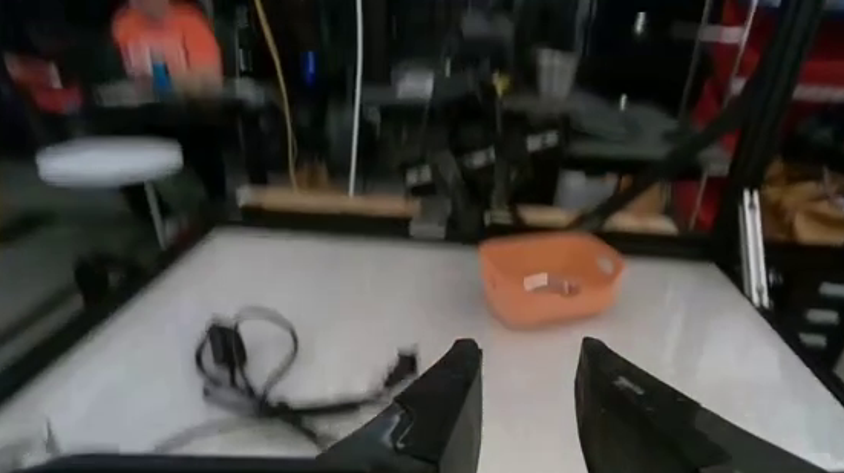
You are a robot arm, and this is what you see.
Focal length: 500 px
Ignore everything else; how wide is the orange tray? Tell me briefly. -> The orange tray is roughly 15.6 cm across.
I'd like the distance from the camera to the orange tray. Tell me briefly. -> In camera coordinates, the orange tray has a depth of 60.5 cm.
